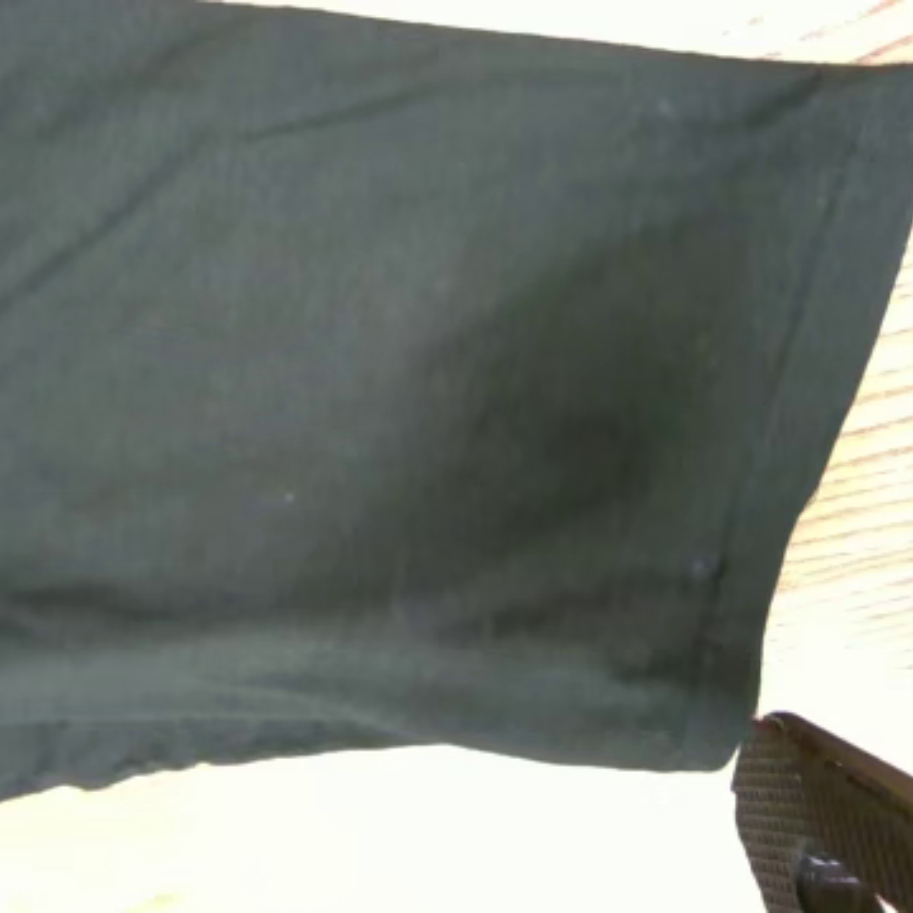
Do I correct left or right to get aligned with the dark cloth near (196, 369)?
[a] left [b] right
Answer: [a]
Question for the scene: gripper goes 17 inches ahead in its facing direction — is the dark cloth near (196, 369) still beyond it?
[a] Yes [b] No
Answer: [b]
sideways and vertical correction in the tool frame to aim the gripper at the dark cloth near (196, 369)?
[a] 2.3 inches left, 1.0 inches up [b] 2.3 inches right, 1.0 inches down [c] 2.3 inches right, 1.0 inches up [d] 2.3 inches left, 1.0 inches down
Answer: [d]
